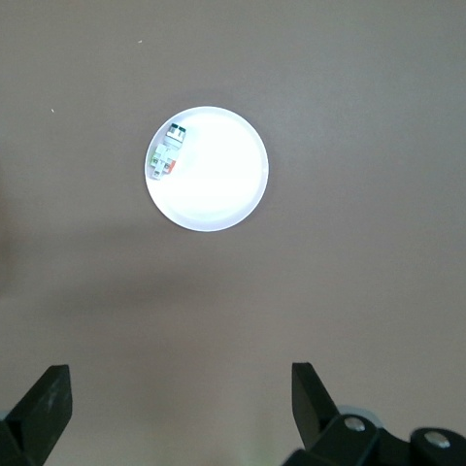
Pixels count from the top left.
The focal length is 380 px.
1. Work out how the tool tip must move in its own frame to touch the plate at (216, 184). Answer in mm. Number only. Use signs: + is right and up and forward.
(30, 87, 430)
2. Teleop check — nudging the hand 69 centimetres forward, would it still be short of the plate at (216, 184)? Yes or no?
No.
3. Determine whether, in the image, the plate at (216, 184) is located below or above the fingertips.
Above.
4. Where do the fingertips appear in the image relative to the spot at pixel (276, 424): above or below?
Above.
